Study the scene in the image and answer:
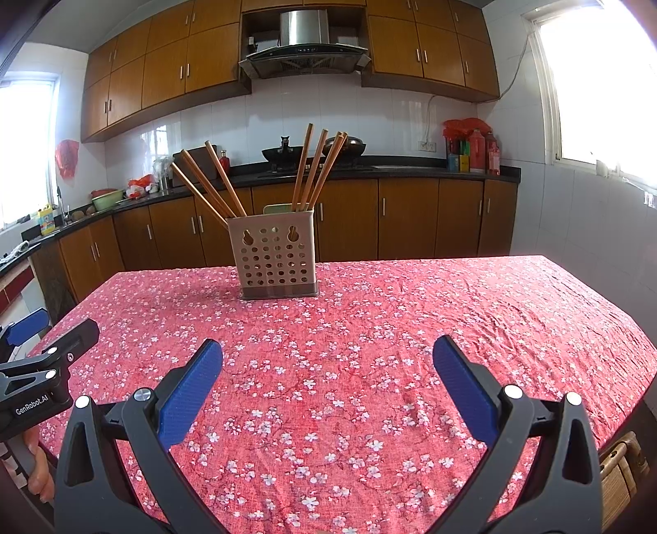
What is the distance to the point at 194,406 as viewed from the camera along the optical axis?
0.252 feet

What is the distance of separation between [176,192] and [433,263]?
1.631 m

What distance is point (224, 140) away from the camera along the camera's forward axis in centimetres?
177.9

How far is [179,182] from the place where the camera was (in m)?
1.785

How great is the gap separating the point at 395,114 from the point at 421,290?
1.936 metres

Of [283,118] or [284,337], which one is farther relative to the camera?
[283,118]

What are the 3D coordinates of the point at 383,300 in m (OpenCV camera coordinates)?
(0.090, 0.054, 0.405)

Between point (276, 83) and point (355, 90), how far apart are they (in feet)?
2.103

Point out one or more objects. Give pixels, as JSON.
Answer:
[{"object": "woven chair", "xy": [622, 464]}]

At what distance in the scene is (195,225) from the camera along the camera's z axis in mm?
1469

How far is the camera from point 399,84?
1572 mm

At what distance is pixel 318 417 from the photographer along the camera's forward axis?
0.212 m

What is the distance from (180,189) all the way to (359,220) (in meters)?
1.277

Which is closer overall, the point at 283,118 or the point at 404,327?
the point at 404,327

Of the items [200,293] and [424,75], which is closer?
[200,293]

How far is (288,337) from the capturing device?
32.7 centimetres

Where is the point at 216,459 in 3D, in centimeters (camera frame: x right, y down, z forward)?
(-9.9, 17.0, 16.1)

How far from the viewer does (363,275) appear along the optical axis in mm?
492
